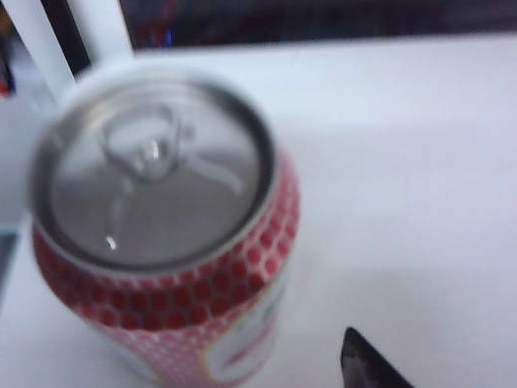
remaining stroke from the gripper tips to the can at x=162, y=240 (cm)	0.7
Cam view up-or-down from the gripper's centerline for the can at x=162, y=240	up
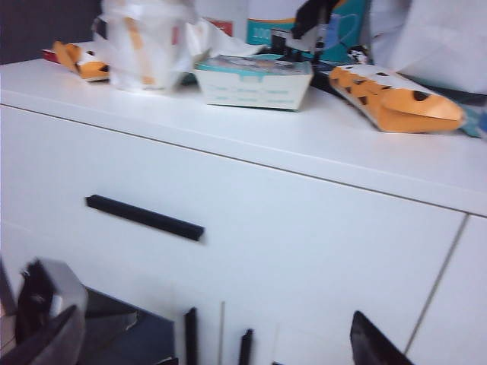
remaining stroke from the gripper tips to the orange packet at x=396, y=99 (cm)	25.6
